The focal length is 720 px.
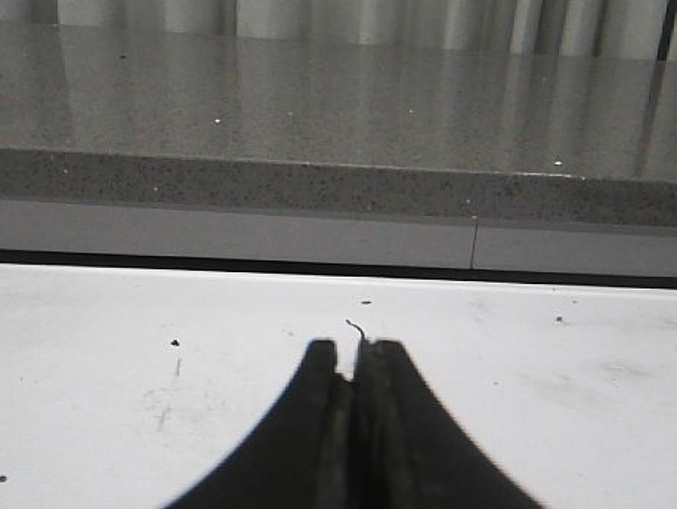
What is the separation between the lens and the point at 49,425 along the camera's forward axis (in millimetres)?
411

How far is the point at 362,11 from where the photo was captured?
110.6cm

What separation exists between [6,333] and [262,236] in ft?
0.647

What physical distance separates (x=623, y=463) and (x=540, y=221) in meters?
0.224

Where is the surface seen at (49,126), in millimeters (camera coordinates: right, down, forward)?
(-241, -107, 614)

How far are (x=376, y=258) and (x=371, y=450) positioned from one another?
506 mm

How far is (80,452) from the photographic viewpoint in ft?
1.285

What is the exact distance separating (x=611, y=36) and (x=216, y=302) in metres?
0.886

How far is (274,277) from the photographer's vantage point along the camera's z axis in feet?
1.938

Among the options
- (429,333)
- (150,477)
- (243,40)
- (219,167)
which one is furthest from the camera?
(243,40)

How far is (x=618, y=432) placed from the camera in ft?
1.391

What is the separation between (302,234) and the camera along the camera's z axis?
23.37 inches

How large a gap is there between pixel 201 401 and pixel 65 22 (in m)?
0.869

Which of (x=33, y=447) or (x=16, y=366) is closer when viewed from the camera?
(x=33, y=447)

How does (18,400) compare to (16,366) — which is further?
(16,366)

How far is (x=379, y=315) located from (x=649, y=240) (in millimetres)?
237

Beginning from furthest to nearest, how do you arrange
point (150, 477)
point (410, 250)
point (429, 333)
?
point (410, 250), point (429, 333), point (150, 477)

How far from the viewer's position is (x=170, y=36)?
42.74 inches

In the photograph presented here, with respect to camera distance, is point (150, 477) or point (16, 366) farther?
point (16, 366)

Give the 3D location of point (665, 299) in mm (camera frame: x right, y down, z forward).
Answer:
(264, 36, 582)

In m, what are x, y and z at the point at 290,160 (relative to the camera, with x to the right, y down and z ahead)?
(-0.038, -0.074, 0.566)

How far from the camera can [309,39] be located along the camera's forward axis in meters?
1.148

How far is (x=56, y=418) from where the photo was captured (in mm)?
416
